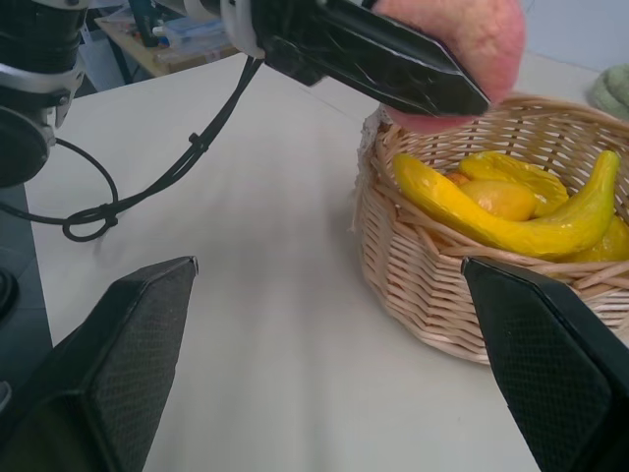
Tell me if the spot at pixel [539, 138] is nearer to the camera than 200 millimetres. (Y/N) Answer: N
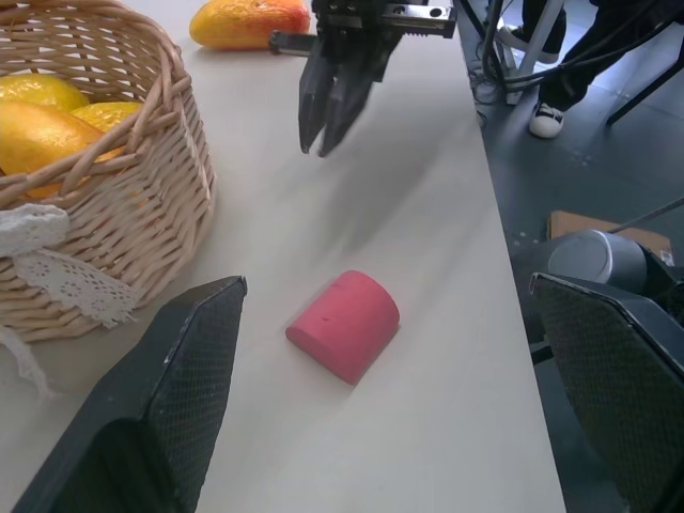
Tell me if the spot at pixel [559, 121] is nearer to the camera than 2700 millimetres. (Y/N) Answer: Y
